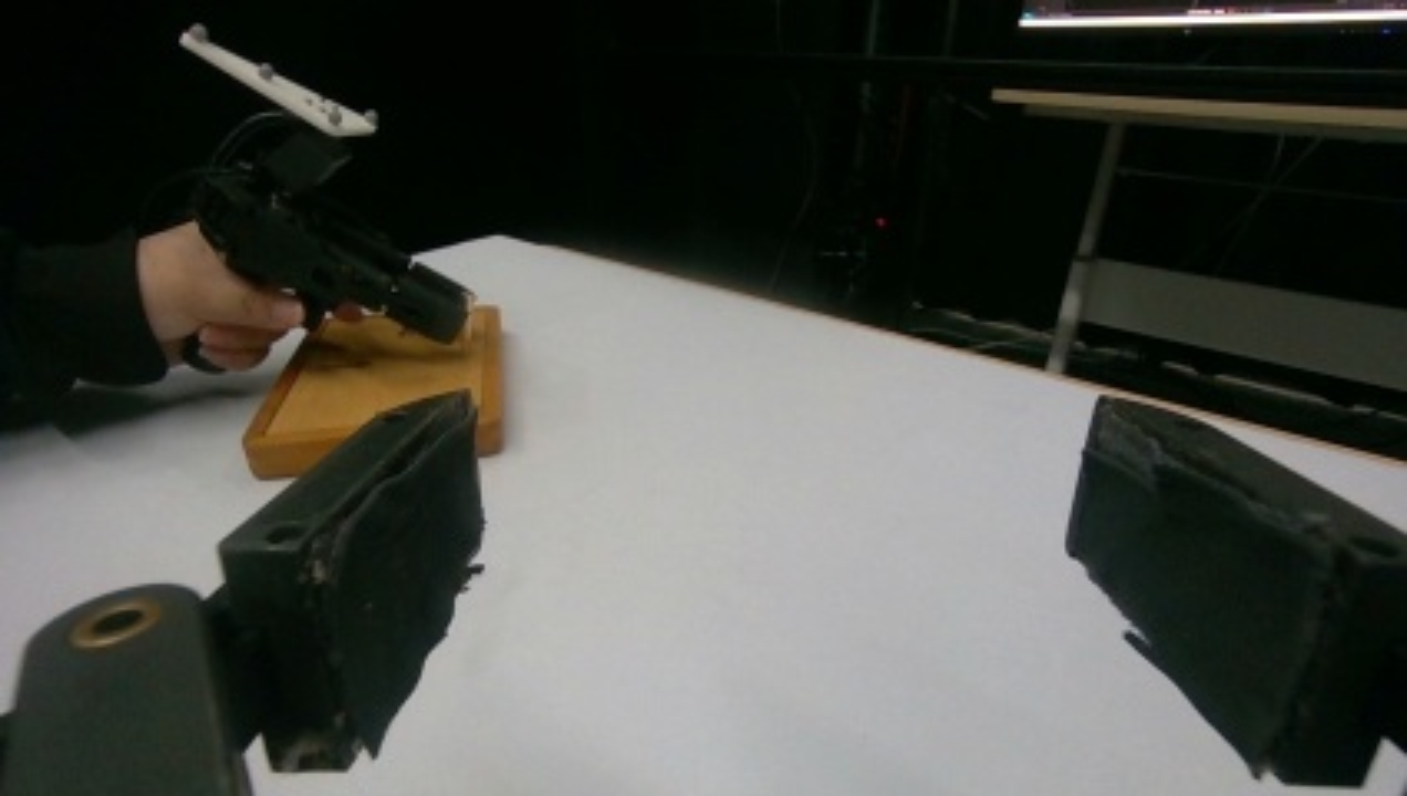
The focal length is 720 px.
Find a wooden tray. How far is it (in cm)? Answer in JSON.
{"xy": [363, 366], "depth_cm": 42.0}
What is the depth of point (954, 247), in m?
2.080
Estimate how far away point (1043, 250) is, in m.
1.970
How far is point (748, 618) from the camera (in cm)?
27.2
